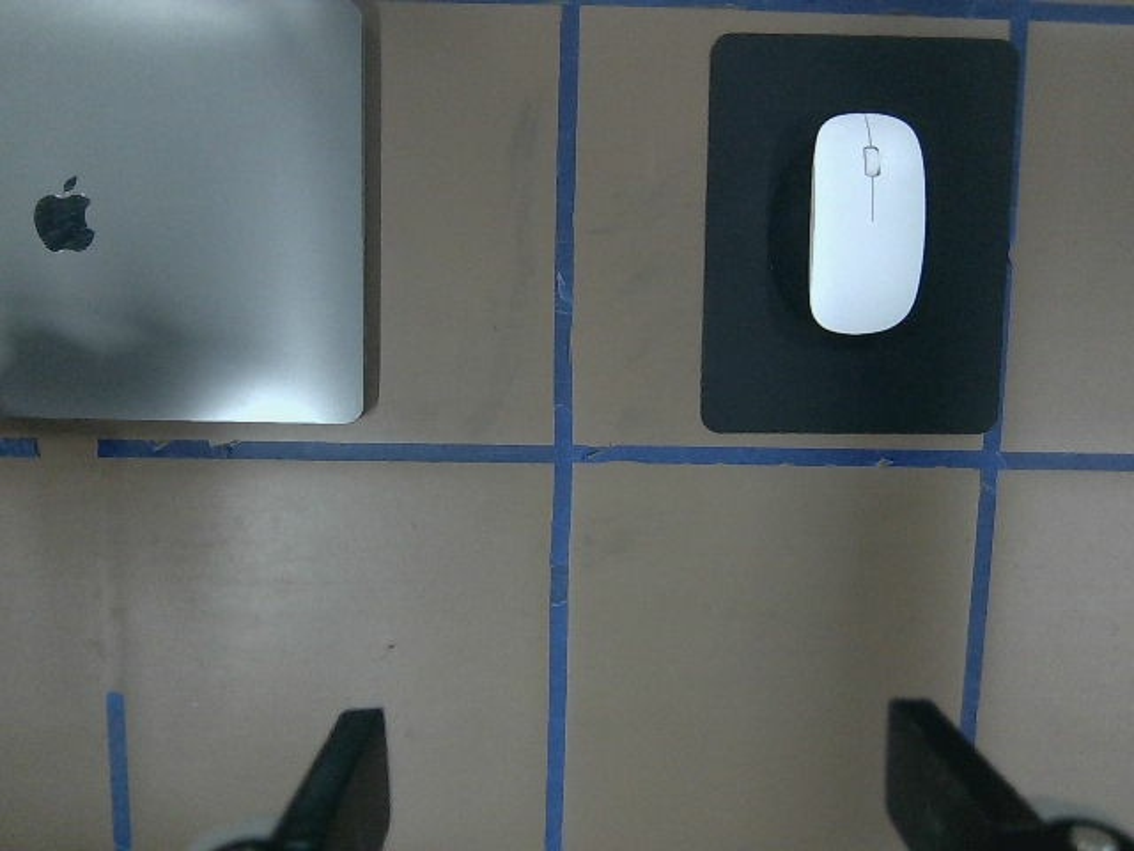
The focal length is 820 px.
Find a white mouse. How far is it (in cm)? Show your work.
Position in the image: (869, 169)
Edge pixels: (867, 114), (867, 332)
Apparent size = 332 - 114 = 218 px
Actual size ≈ 11.0 cm
Distance = focal length · actual size / apparent size = 820 · 11.0 / 218 = 41.4 cm
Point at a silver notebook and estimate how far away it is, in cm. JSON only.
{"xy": [183, 133], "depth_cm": 41.8}
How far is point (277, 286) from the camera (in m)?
0.428
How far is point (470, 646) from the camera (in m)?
0.462
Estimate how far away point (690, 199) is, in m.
0.435
